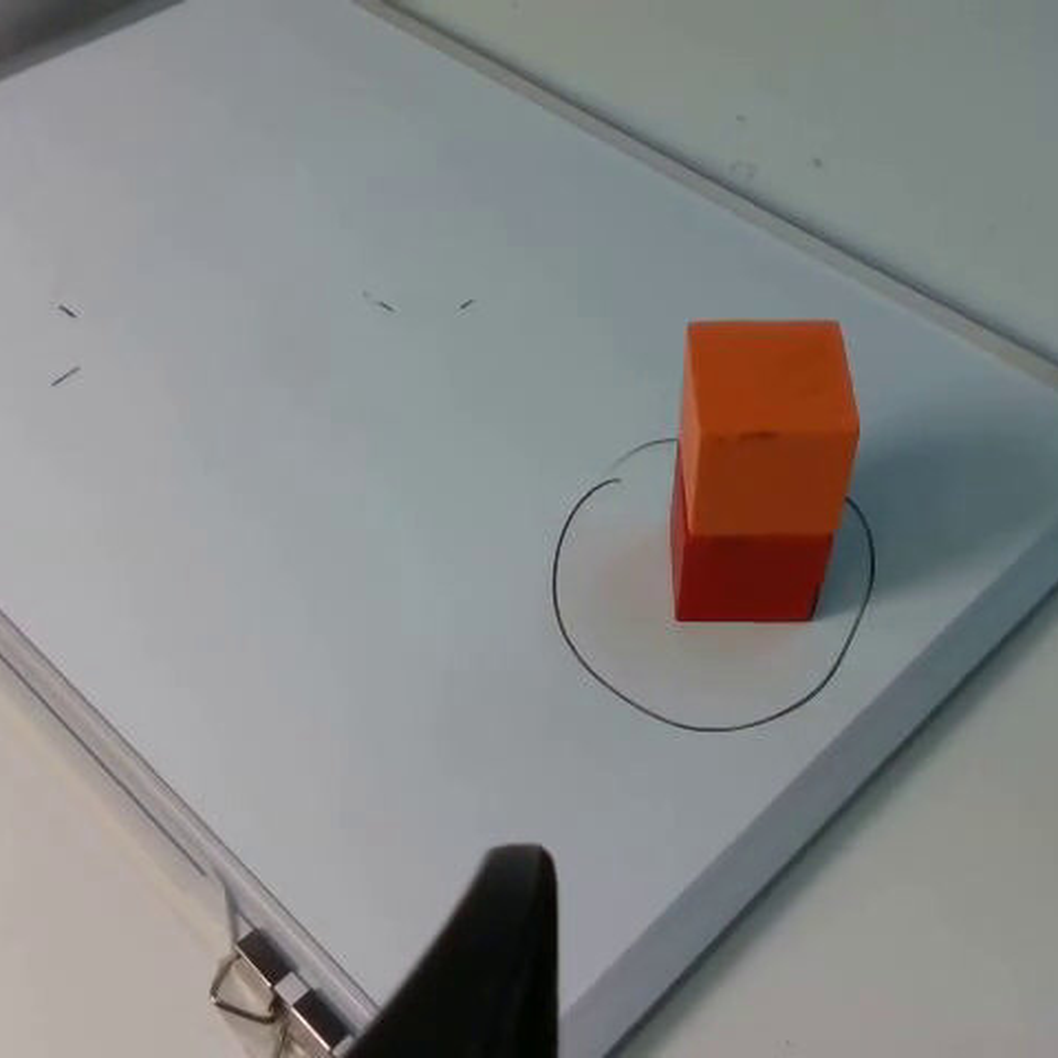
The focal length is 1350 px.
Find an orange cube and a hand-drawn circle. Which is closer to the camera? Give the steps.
Orange cube: at (768, 391), depth ≈ 42.1 cm
Hand-drawn circle: at (776, 710), depth ≈ 46.5 cm
Compare the depths: 42.1 < 46.5
Closer: orange cube
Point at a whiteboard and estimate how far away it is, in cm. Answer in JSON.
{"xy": [296, 325], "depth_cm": 59.3}
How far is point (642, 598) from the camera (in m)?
0.496
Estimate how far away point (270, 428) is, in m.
0.552
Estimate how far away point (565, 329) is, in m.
0.592
